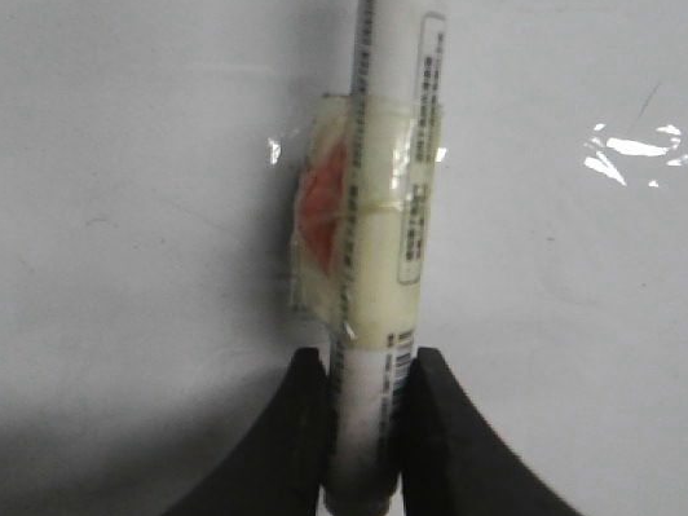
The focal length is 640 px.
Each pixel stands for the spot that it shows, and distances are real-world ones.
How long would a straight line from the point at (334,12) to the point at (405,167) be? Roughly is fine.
around 5 centimeters

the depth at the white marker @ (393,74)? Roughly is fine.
around 9 centimeters

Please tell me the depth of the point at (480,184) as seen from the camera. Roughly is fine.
around 15 centimeters

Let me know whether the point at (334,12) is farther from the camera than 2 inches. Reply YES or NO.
YES

